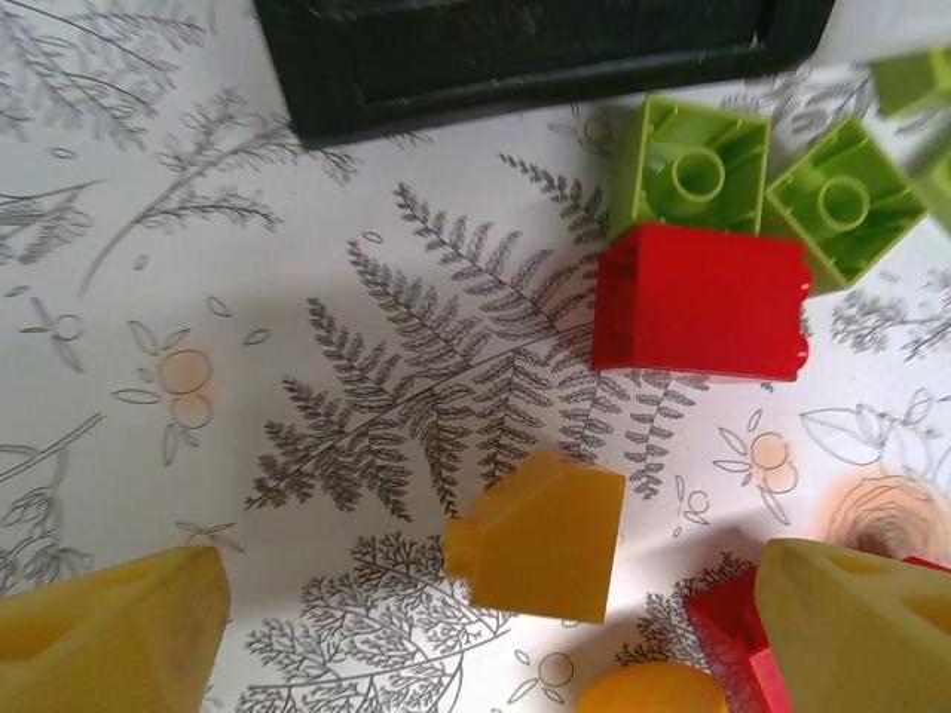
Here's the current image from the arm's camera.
Suppose the photo is turned upside down. Does the red block at column 699, row 305 end up nearer the top than the red brick at column 727, row 640? Answer: No
Suppose a sheet of paper hides the photo's right half. Would most of the red block at column 699, row 305 be hidden? Answer: Yes
Where would you grab the red brick at column 727, row 640, its left or right side, to pull it in toward the middle of the image? Answer: Left
